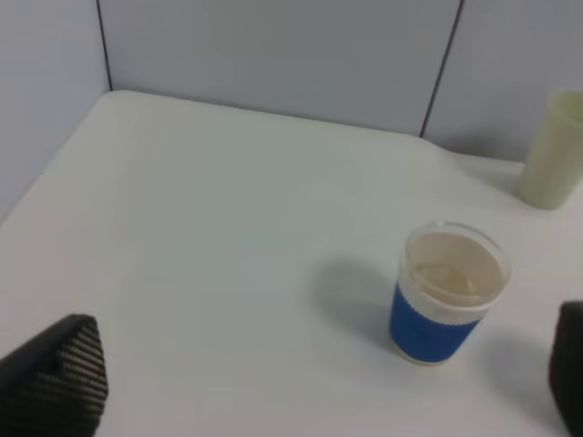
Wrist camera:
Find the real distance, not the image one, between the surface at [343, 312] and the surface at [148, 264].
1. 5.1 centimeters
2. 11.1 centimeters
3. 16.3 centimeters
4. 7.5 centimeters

3

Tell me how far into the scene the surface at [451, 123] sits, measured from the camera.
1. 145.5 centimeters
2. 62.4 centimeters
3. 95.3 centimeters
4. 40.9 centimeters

2

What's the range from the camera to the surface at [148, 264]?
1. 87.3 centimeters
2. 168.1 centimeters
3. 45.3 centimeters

3

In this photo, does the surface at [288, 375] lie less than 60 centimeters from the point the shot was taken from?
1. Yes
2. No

1

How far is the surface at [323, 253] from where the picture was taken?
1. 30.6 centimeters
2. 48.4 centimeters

2

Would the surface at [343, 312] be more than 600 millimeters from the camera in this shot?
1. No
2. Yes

1

